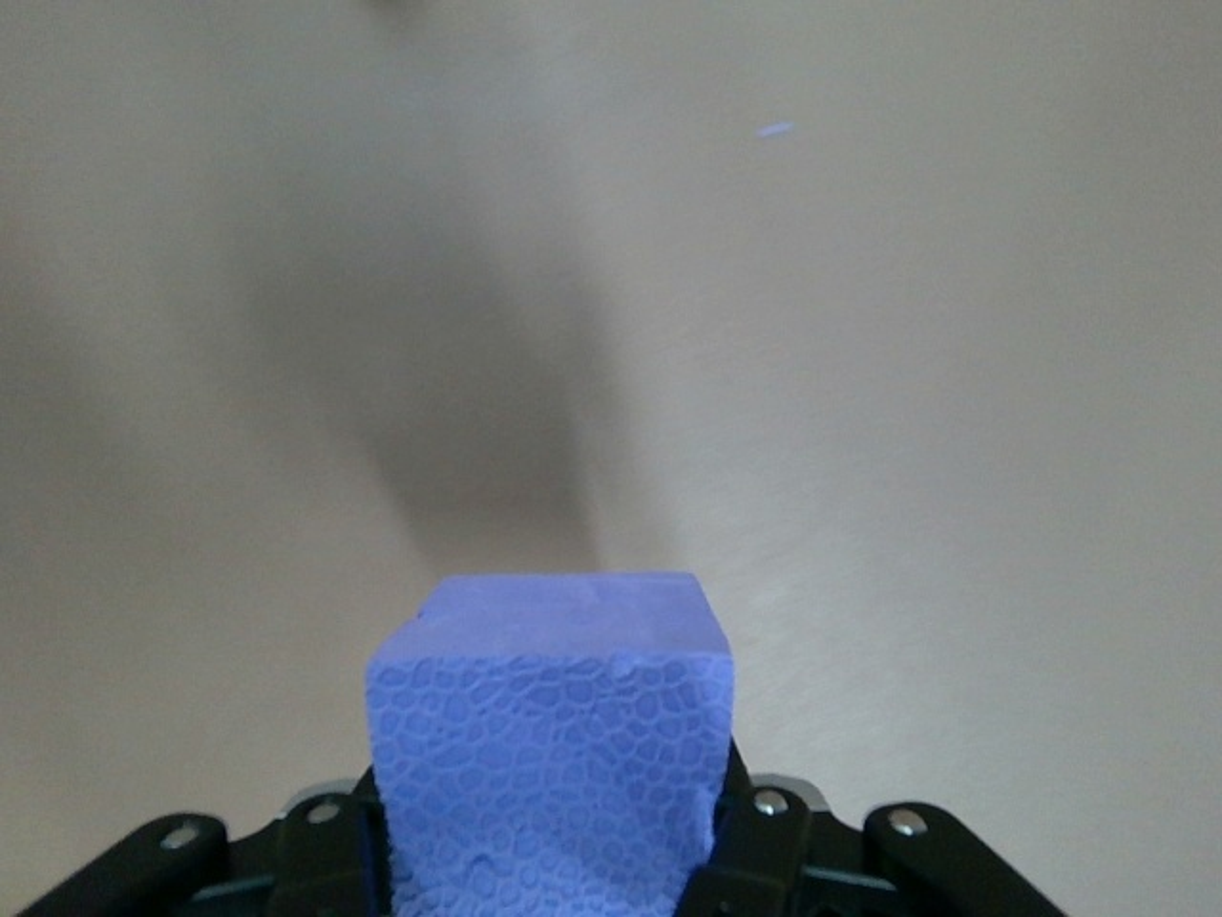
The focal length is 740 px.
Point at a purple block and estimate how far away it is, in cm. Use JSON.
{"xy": [548, 711], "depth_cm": 11.6}
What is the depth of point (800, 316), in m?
0.27
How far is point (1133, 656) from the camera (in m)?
0.28
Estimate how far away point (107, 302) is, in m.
0.27
